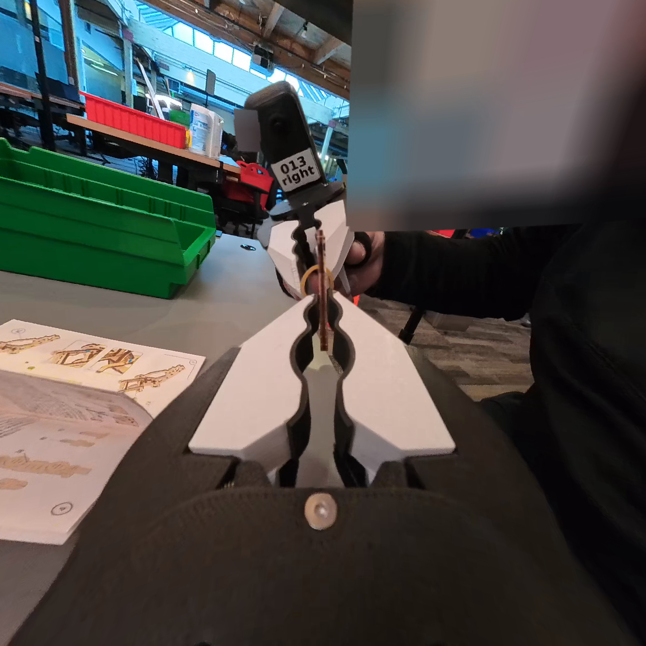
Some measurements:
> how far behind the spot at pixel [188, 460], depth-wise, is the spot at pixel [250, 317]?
0.299 m
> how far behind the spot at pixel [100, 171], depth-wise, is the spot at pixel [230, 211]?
1.748 m
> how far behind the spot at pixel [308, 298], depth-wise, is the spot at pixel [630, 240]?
0.088 m
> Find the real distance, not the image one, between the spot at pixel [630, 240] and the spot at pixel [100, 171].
0.638 m
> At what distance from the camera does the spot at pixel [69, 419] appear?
0.170 m
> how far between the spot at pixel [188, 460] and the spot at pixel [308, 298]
0.079 m
